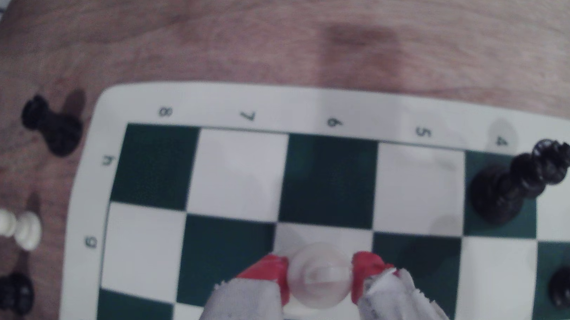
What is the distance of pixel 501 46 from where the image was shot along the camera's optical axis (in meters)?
0.19

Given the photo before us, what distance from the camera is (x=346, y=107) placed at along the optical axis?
184 mm

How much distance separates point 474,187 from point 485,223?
0.02 m

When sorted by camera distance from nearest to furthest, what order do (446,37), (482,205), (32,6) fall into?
(482,205) → (446,37) → (32,6)

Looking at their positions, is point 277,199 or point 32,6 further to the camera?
point 32,6

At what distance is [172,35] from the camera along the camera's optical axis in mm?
204

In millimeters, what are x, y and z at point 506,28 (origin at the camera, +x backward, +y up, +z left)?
(-193, 72, -115)

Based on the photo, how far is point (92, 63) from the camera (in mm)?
204

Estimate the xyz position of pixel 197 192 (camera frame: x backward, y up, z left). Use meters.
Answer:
(-0.177, -0.013, 0.036)

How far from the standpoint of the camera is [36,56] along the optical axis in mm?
212

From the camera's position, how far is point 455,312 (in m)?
0.15

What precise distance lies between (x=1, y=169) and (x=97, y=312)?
4.03 inches

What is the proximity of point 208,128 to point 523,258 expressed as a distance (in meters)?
0.15

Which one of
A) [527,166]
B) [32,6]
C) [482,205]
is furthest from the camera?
[32,6]

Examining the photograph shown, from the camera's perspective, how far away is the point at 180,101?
0.19 m

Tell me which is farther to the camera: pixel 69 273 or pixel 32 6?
pixel 32 6

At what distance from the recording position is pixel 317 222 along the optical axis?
0.17 meters

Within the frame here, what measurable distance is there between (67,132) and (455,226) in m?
0.18

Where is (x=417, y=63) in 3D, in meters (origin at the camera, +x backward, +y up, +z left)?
(-0.189, 0.045, -0.061)

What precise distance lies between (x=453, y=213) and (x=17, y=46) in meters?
0.27

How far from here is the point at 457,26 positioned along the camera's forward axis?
0.20 m

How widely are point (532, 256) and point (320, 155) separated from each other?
103mm
